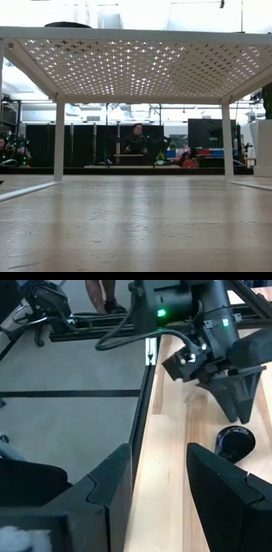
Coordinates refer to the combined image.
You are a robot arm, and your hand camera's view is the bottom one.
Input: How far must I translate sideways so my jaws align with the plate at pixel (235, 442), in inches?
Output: right by 4.4 inches
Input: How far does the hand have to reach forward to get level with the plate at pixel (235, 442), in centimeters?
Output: 19.6 centimeters
